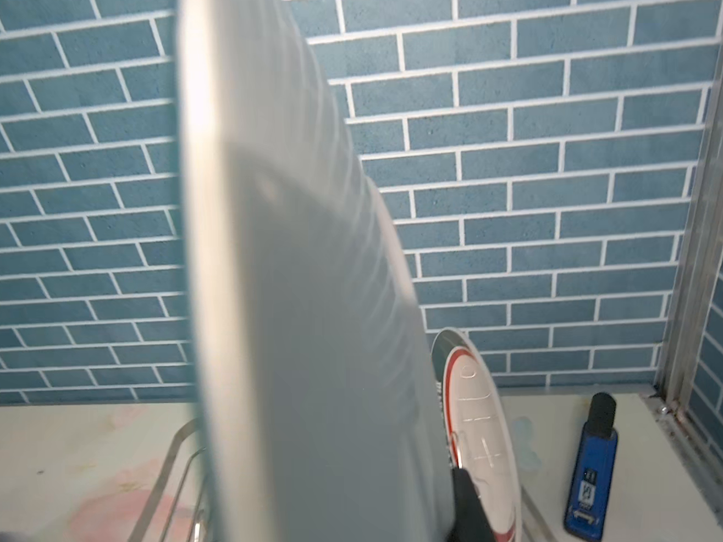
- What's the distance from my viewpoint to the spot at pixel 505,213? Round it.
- That's 0.47 metres.
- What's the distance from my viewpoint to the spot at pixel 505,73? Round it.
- That's 0.41 metres.
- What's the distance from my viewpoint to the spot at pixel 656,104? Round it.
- That's 0.38 metres.
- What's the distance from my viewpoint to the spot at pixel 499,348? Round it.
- That's 0.54 metres.
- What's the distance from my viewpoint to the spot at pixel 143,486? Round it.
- That's 0.53 metres.
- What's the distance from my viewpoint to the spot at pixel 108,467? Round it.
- That's 0.57 metres.
